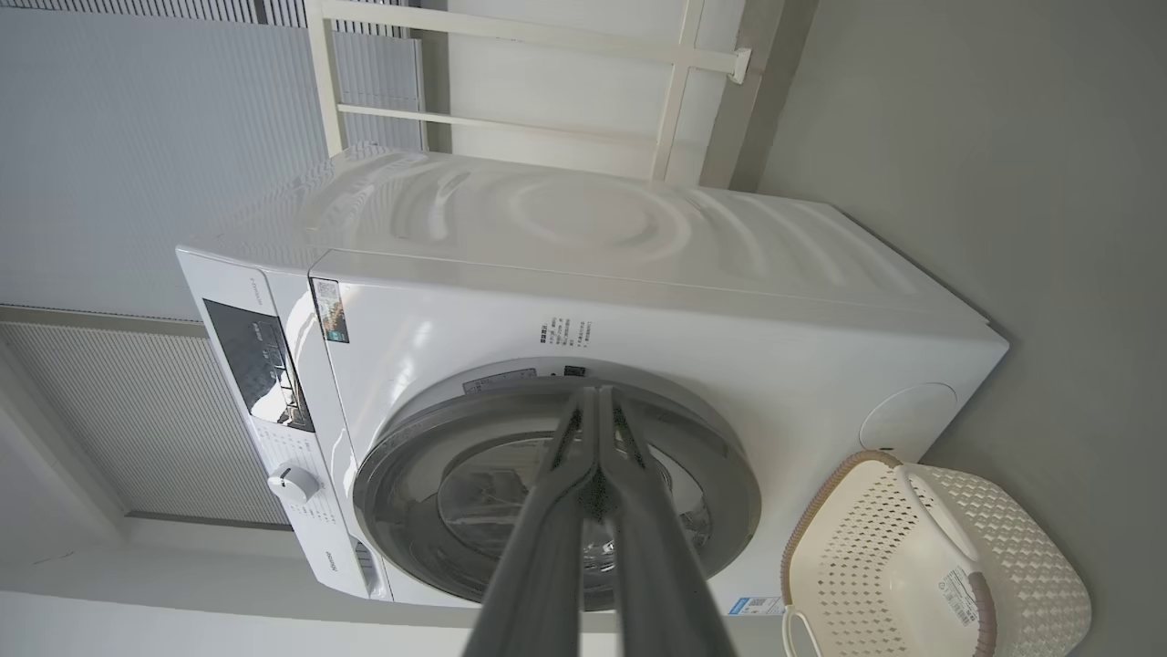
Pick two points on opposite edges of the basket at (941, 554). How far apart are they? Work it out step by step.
Real size ~ 28.0 cm
Opposite edges: (784, 554), (1060, 554)
Size in the image = 1060 - 784 = 276 px
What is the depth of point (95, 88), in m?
1.10
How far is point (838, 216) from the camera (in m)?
0.71
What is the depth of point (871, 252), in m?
0.58
